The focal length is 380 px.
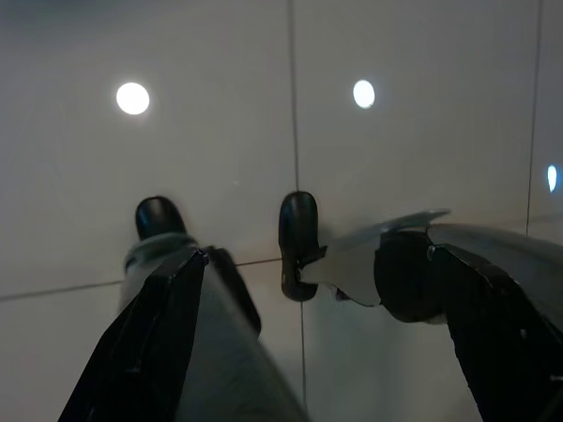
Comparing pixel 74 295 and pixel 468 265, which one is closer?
pixel 468 265

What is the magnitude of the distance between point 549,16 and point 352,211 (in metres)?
0.676

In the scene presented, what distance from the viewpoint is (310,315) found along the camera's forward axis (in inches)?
26.96

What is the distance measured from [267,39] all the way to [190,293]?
0.584 metres

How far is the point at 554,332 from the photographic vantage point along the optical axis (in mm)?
75

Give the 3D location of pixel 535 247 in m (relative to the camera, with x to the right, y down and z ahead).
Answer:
(0.161, 0.023, 0.243)

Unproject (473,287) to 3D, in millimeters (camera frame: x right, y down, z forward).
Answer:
(46, 18, 92)

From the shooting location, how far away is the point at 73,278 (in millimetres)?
553

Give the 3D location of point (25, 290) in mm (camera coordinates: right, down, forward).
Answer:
(-360, 112, 535)

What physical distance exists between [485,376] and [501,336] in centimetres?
1.2

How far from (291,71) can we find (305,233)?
10.51 inches

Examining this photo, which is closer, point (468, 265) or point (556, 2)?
point (468, 265)

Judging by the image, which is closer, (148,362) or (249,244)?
(148,362)

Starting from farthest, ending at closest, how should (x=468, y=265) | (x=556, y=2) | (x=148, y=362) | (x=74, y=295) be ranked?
(x=556, y=2) > (x=74, y=295) > (x=468, y=265) > (x=148, y=362)

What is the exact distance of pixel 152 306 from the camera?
0.268 feet

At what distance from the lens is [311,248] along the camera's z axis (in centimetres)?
63.4

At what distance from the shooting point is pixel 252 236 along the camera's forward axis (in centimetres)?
64.0

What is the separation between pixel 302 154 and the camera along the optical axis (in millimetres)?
650

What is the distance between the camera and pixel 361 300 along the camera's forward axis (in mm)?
442

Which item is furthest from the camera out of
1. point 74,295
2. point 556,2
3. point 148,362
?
point 556,2

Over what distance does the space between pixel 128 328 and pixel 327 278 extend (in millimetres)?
474

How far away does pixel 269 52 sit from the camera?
0.610 metres

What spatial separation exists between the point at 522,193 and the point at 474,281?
0.961m
